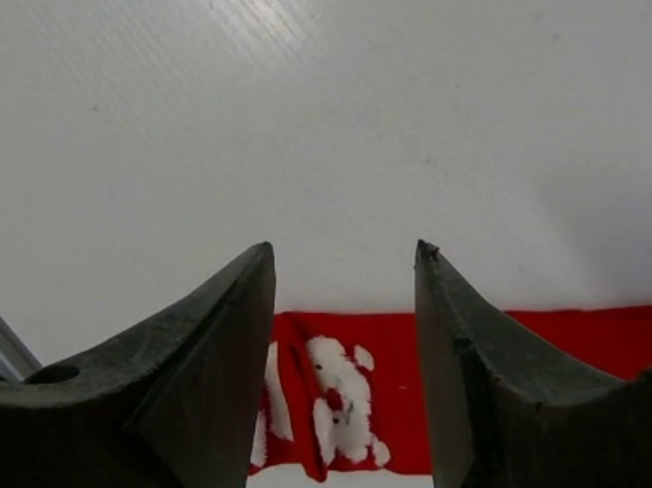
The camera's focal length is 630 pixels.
- How far must the jaws travel forward to reach the level of the fabric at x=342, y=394? Tell me briefly.
- 3.1 centimetres ahead.
